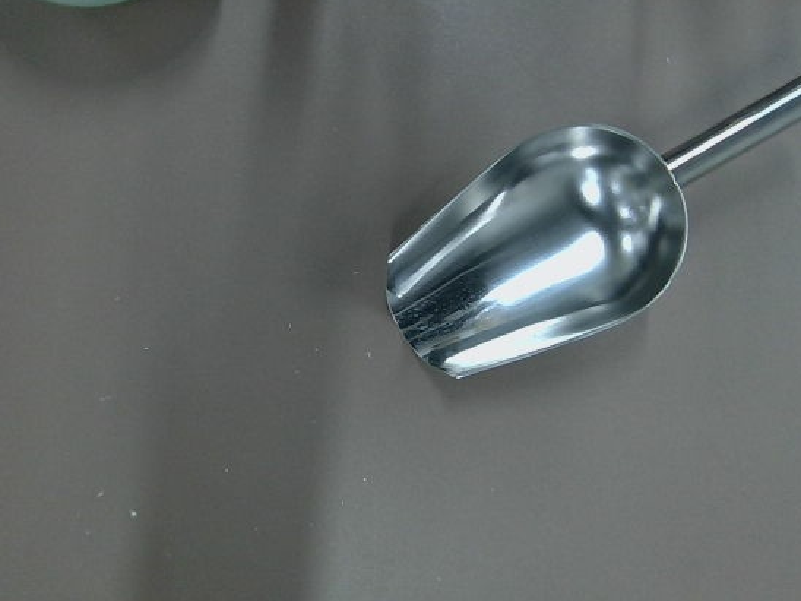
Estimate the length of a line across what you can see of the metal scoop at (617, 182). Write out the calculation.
Actual span ≈ 8.2 cm
Edges: (589, 126), (668, 283)
Apparent span = √((668 − 589)² + (283 − 126)²) = 176 px
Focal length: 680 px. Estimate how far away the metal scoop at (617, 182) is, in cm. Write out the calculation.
Distance from the camera = focal length × actual span ÷ apparent span = 680 × 8.2 ÷ 176 = 31.7 cm
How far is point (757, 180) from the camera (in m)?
0.356
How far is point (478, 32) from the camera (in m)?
0.364
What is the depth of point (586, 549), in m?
0.338
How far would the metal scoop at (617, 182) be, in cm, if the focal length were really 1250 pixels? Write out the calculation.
Distance from the camera = focal length × actual span ÷ apparent span = 1250 × 8.2 ÷ 176 = 58.2 cm
